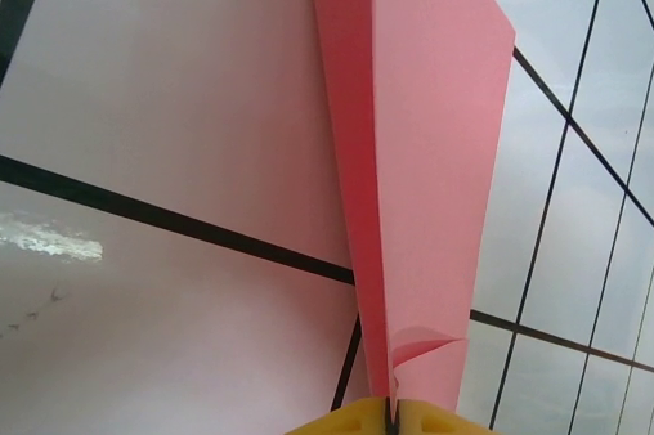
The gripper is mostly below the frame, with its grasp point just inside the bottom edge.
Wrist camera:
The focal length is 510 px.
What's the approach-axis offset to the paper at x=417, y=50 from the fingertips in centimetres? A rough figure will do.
8 cm
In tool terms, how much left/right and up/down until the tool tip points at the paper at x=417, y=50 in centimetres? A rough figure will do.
Right by 1 cm, then up by 6 cm
